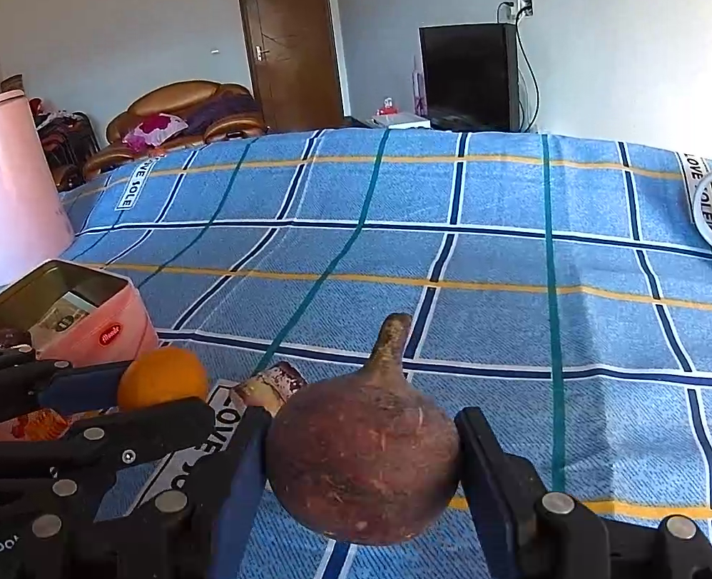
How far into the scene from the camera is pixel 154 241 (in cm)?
42.0

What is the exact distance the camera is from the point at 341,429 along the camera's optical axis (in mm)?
93

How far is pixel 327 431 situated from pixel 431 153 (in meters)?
0.348

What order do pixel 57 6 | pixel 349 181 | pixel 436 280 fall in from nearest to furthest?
pixel 436 280
pixel 349 181
pixel 57 6

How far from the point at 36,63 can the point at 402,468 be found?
494.1cm

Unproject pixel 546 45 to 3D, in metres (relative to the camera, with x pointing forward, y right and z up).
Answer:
(1.320, 0.695, 0.902)

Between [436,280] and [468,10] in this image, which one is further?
[468,10]

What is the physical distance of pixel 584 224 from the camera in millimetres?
324

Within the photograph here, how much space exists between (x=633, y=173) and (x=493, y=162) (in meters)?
0.132

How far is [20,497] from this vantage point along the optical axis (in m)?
0.075

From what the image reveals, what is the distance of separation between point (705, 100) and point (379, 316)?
1134 millimetres

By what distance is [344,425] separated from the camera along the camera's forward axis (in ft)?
0.309

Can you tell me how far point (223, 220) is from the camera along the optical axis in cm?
41.7

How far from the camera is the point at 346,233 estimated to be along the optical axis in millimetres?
367

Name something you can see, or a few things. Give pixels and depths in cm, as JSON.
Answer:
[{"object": "tin", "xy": [98, 311], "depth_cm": 22.3}, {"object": "stem", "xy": [391, 343], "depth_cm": 11.4}]

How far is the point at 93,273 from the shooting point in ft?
0.915

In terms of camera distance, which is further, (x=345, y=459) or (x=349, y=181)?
(x=349, y=181)

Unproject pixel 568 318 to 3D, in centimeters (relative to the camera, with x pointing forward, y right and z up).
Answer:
(23.7, 12.6, -1.7)
